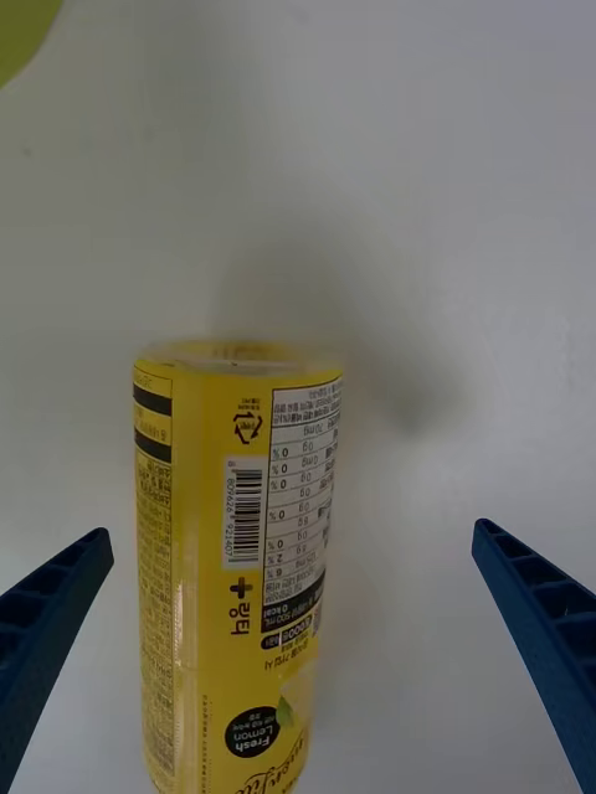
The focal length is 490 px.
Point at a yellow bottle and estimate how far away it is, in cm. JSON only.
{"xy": [235, 475], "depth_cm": 12.7}
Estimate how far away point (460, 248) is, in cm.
16.8
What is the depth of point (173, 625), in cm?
14.3
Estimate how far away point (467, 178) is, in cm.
16.3
